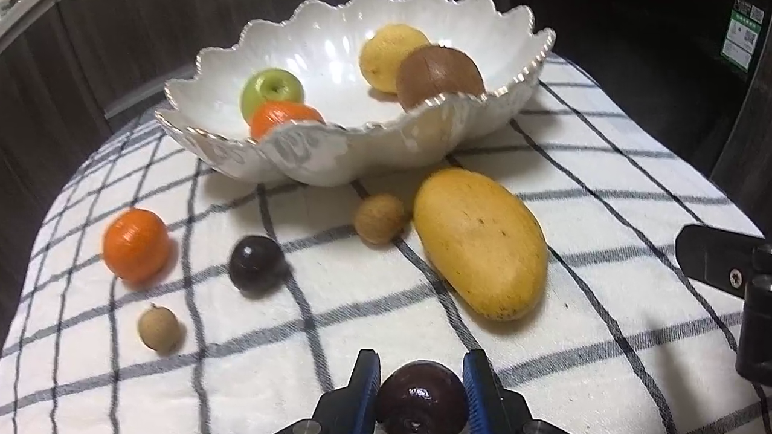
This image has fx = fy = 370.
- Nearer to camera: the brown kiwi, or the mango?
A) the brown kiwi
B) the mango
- B
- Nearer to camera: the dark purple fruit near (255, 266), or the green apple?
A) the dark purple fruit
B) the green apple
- A
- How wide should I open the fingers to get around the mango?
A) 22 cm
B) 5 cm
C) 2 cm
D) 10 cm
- B
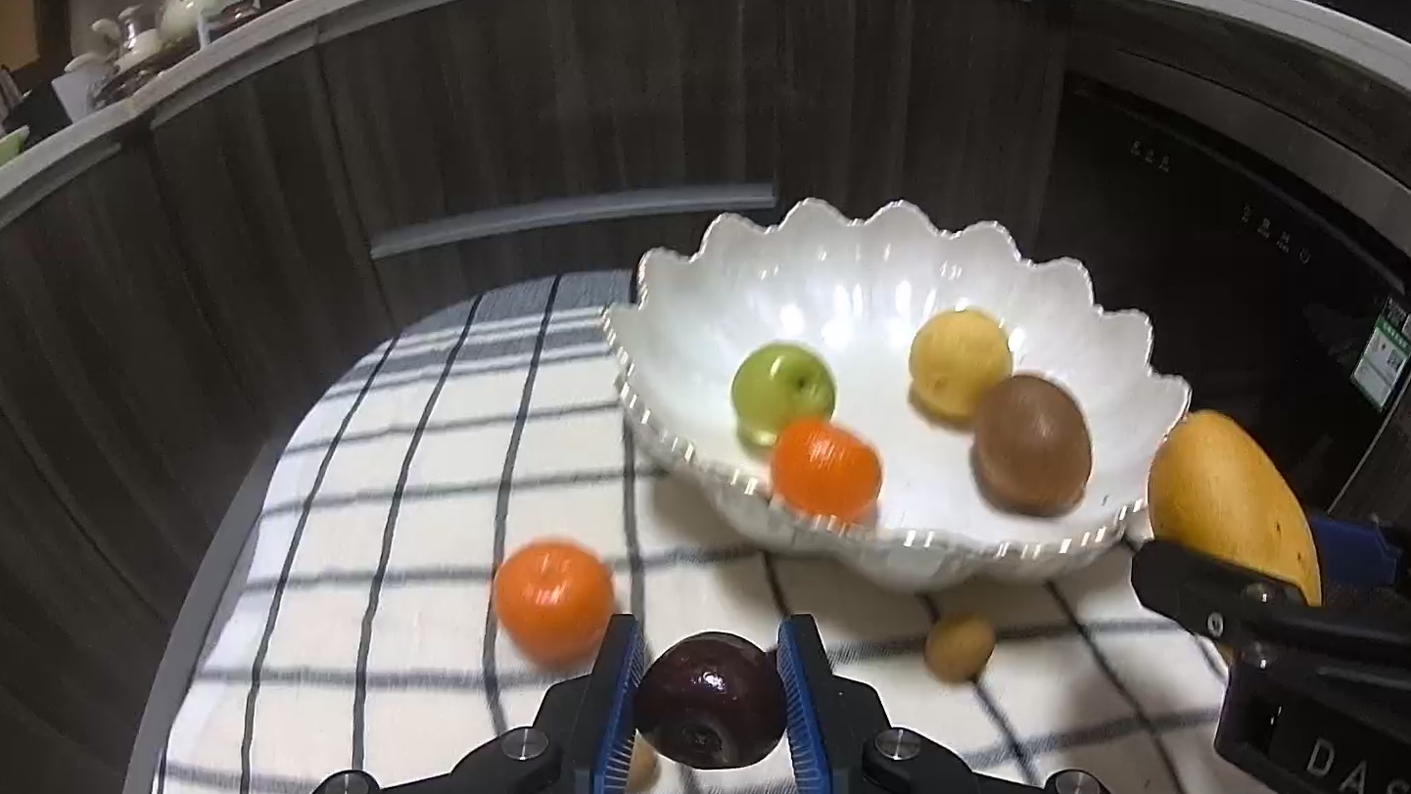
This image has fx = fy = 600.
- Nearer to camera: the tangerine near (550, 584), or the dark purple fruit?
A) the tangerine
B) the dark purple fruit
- B
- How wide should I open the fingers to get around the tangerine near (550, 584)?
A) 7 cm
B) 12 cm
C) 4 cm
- C
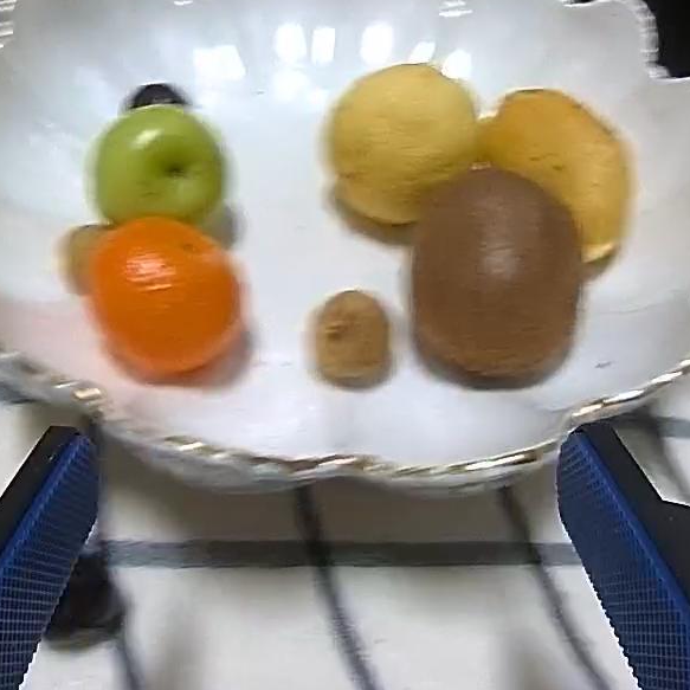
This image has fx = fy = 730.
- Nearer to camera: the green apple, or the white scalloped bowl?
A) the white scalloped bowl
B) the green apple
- B
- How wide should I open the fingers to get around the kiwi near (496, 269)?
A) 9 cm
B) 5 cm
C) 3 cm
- B
